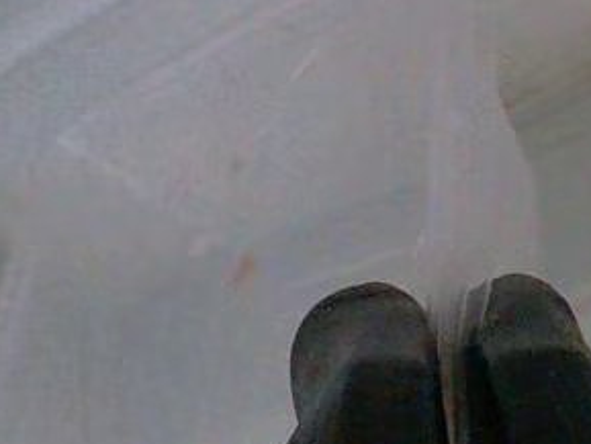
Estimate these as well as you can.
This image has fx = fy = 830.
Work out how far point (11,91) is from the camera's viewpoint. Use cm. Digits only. 33.5
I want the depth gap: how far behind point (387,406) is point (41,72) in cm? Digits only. 26.1
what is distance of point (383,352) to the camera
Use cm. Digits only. 7.5
